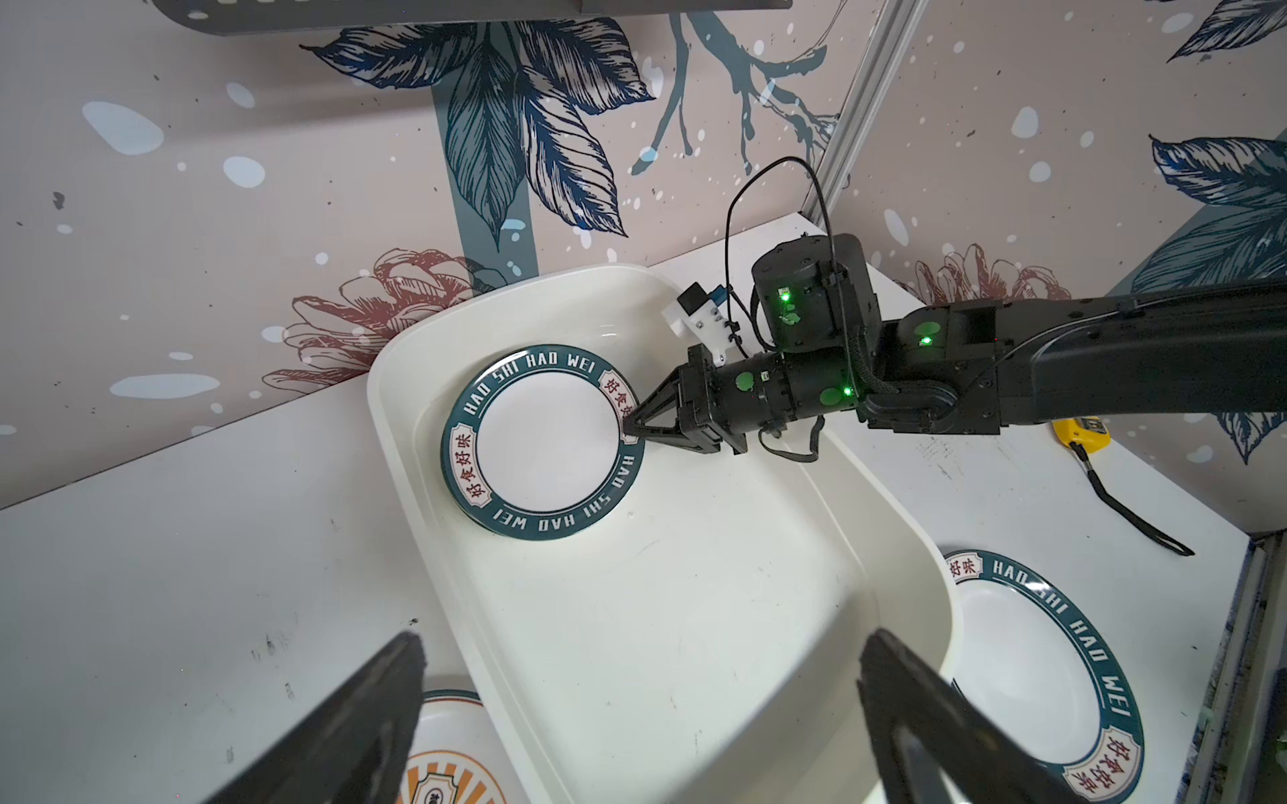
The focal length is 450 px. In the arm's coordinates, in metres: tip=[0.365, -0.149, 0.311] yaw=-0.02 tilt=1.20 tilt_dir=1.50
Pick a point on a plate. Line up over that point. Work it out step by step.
Plate: pixel (543, 459)
Spot straight below the gripper: (589, 770)
Error right in the image ≈ -0.060 m
Error up in the image ≈ 0.219 m
Image right, in the arm's axes = (cos(yaw), sin(yaw)) = (cos(-0.02), sin(-0.02)) = (1.000, -0.020)
Image up, in the arm's axes = (-sin(yaw), cos(yaw)) = (0.020, 1.000)
Move = error right × image right + error up × image up = -0.060 × (1.000, -0.020) + 0.219 × (0.020, 1.000) = (-0.056, 0.220) m
Goal = tip + move = (0.365, -0.149) + (-0.056, 0.220) = (0.309, 0.071) m
Length of the move = √((-0.056)² + 0.220²) = 0.227 m
Lined up before the move (within 0.02 m)? 0.227 ≥ 0.02, so no
